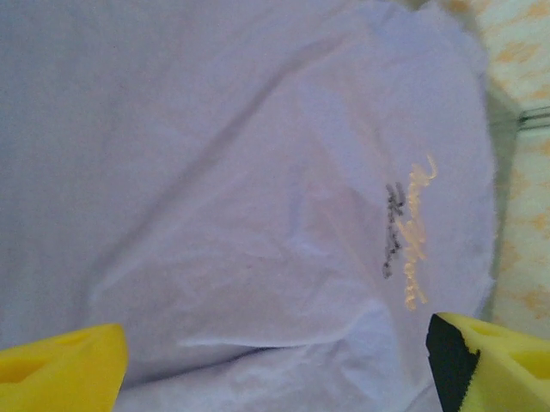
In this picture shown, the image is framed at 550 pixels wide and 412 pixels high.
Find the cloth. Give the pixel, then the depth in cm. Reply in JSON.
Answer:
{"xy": [258, 172], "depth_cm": 29.5}

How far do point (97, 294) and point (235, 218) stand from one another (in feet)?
0.38

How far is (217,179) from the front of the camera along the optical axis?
27.4 cm

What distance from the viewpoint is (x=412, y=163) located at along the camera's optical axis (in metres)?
0.42

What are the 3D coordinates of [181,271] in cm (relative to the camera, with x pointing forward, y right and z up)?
(25.9, -6.8, -5.0)

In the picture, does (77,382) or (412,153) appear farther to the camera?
(412,153)

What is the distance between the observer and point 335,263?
350 millimetres

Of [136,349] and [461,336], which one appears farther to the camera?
[136,349]

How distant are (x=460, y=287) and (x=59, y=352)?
54.4cm

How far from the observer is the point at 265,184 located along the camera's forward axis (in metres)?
0.30

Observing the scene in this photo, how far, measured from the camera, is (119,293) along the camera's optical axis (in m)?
0.23

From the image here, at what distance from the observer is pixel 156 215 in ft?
0.81

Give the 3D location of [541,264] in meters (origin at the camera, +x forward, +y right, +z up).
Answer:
(0.599, 0.485, -0.104)

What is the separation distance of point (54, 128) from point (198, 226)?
116 millimetres

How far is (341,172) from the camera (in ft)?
1.16

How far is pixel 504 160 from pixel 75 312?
0.66m

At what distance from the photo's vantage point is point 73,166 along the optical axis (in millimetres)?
217

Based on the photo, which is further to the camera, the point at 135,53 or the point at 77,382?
the point at 135,53
